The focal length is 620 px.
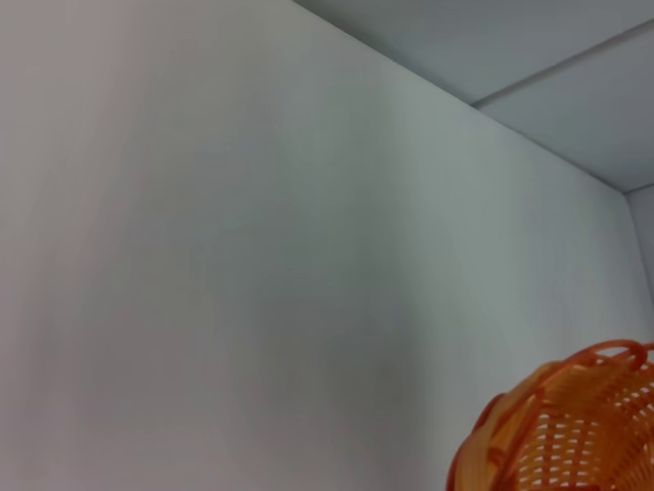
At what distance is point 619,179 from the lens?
74.2 cm

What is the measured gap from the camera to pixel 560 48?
0.473 metres

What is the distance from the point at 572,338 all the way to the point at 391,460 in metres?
0.277

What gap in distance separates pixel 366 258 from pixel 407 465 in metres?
0.125

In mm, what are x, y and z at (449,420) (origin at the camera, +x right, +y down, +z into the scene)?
(80, 109, 409)

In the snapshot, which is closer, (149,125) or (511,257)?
(149,125)

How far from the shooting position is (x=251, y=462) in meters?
0.296

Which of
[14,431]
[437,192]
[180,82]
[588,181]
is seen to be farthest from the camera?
[588,181]

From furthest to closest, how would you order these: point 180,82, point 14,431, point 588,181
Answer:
point 588,181
point 180,82
point 14,431

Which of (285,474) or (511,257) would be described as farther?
(511,257)

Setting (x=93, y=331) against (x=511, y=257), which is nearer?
(x=93, y=331)

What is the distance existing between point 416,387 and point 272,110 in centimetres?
19.1

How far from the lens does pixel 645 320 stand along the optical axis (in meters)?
0.708

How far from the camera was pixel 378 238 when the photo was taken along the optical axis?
0.401 m

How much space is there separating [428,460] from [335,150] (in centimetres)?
19.9

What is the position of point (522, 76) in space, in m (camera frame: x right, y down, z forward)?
(0.158, -0.142, 0.508)

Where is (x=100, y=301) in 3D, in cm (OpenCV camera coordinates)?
(-9.4, 2.0, 26.3)

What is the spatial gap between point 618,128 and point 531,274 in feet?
0.617

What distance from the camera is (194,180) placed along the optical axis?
1.018ft

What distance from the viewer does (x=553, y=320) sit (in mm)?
548

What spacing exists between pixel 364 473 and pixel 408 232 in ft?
0.527

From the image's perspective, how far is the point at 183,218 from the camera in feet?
0.986

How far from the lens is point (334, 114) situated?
0.398 metres
